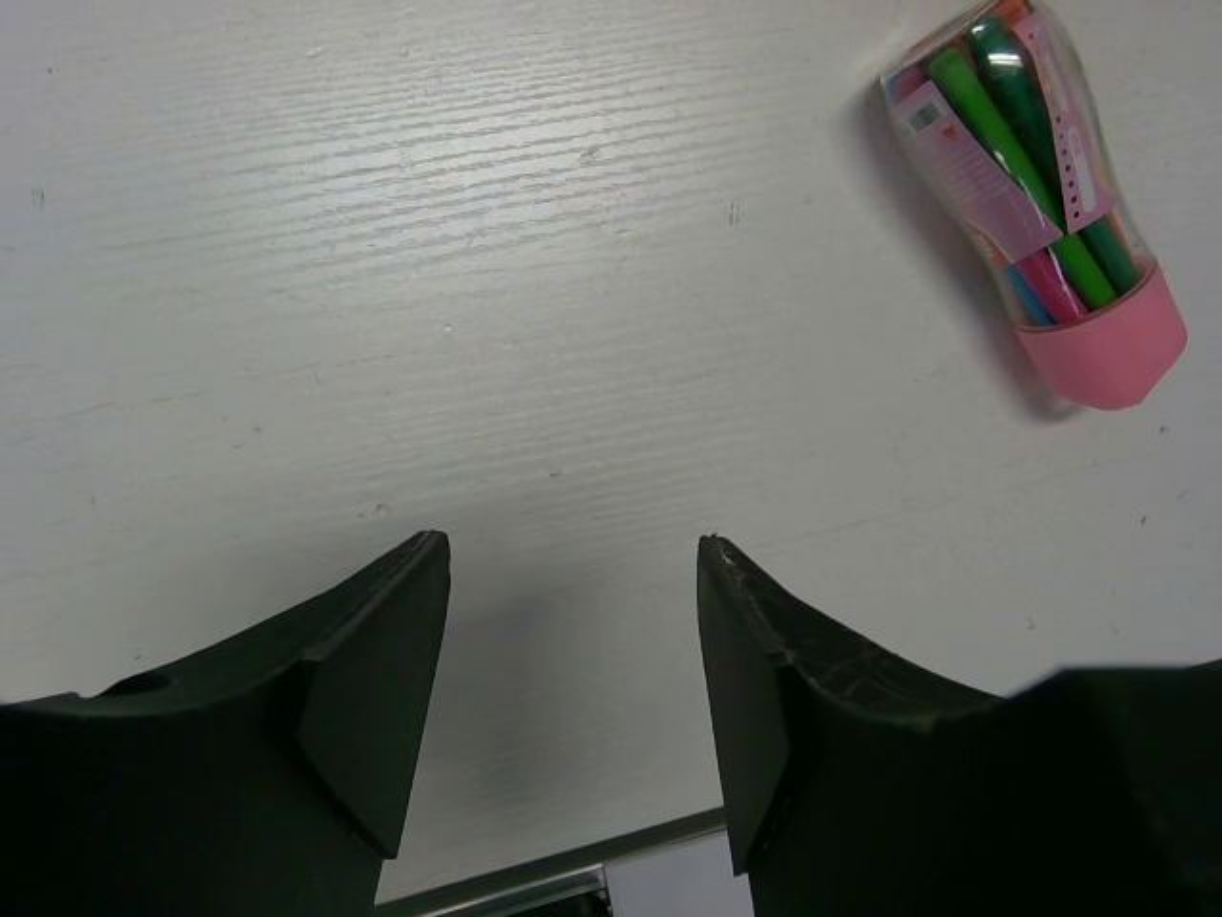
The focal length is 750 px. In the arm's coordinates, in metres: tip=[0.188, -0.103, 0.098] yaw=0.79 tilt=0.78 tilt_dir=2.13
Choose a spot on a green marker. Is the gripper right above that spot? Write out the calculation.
Green marker: pixel (951, 71)
Spot straight below the gripper: (519, 482)
Gap right in the picture ≈ 0.114 m
Gap up in the picture ≈ 0.116 m
Picture right, in the arm's axes = (cos(yaw), sin(yaw)) = (cos(0.79), sin(0.79)) = (0.704, 0.710)
Picture up, in the arm's axes = (-sin(yaw), cos(yaw)) = (-0.710, 0.704)
Move = gap right · picture right + gap up · picture up = 0.114 · (0.704, 0.710) + 0.116 · (-0.710, 0.704) = (-0.002, 0.163) m
Goal = tip + move = (0.188, -0.103) + (-0.002, 0.163) = (0.186, 0.060) m
Distance to move = √((-0.002)² + 0.163²) = 0.163 m
Lined up (within 0.02 m)? 0.163 ≥ 0.02, so no
